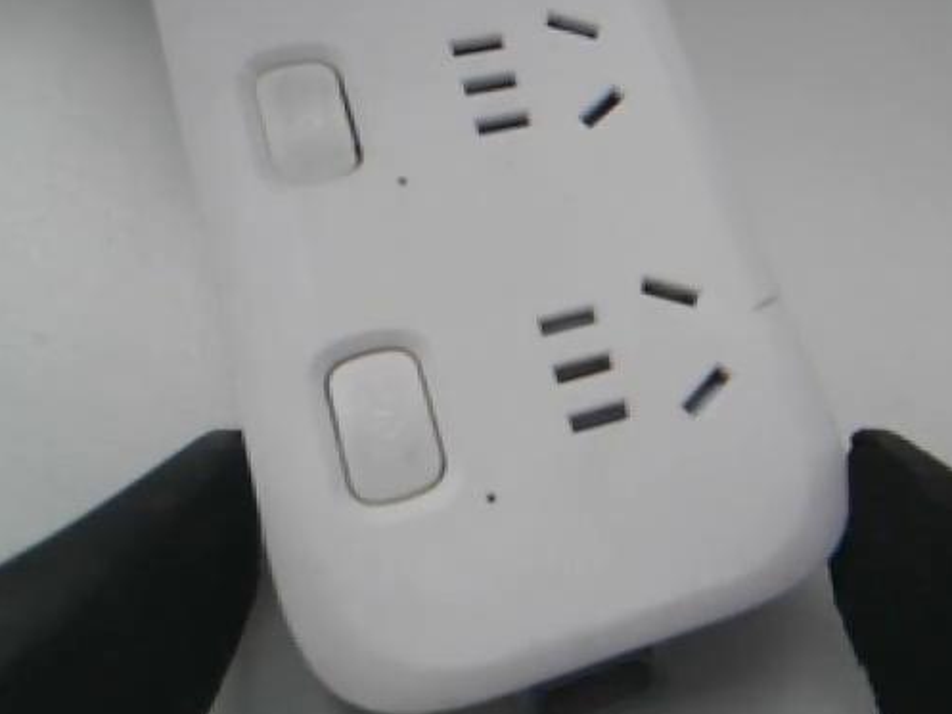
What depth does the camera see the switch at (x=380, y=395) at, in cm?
The depth is 10 centimeters.
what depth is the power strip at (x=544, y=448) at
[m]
Depth: 0.10 meters.
